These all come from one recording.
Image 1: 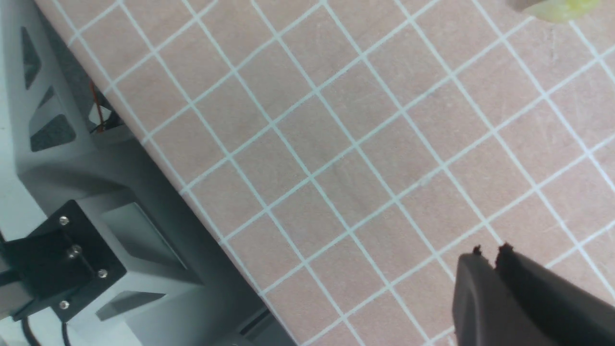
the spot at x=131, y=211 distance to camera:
52.5 cm.
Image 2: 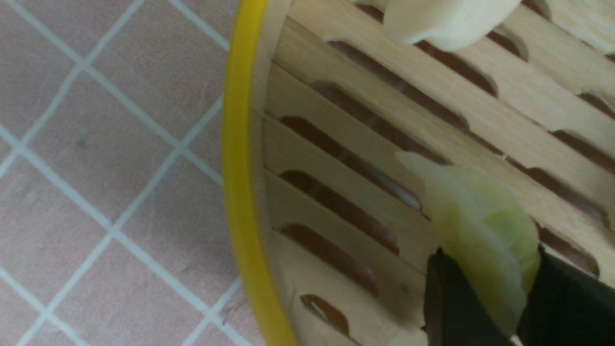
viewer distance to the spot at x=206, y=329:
15.9 cm.
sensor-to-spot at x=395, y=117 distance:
13.1 cm.
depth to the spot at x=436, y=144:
13.0 cm.
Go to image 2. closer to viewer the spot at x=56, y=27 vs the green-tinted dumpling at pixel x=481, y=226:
The green-tinted dumpling at pixel x=481, y=226.
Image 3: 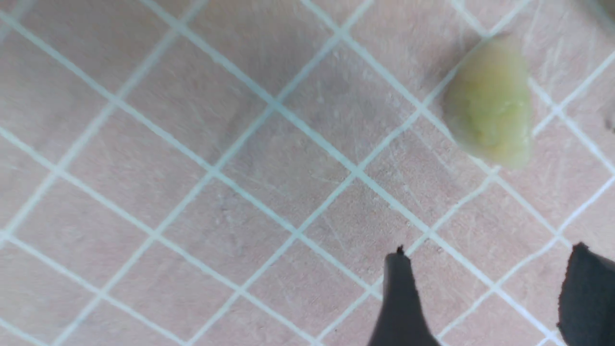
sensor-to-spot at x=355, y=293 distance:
21.1 cm.
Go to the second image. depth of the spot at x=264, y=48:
12.5 cm.
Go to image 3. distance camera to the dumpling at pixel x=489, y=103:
17.1 cm.
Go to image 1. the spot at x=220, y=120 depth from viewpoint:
32.0 cm.
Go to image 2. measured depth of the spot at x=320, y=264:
13.0 cm.
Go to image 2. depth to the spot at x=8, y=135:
16.3 cm.
